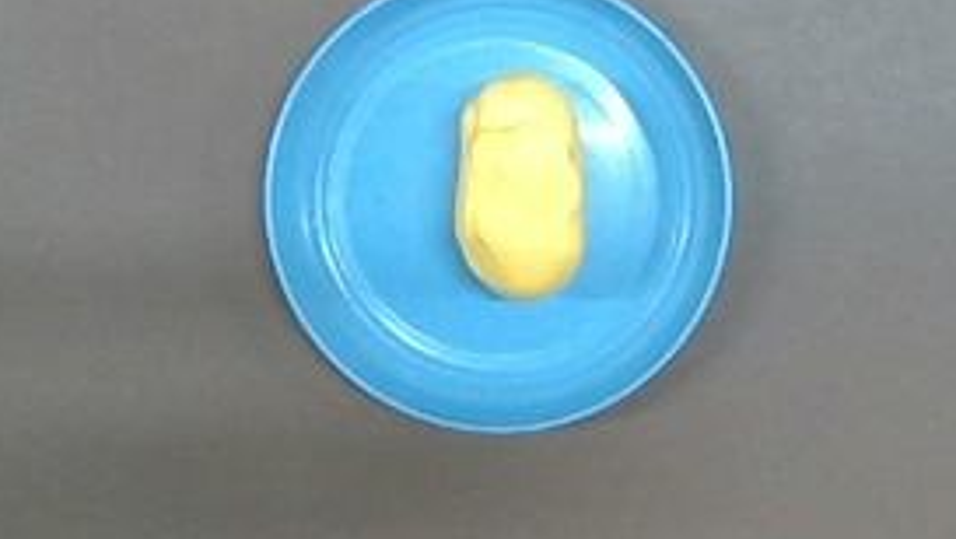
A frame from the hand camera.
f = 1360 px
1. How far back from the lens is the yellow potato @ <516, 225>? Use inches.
21.3 inches
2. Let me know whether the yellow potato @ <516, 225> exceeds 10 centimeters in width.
No
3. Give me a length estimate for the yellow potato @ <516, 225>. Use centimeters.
9.1 centimeters
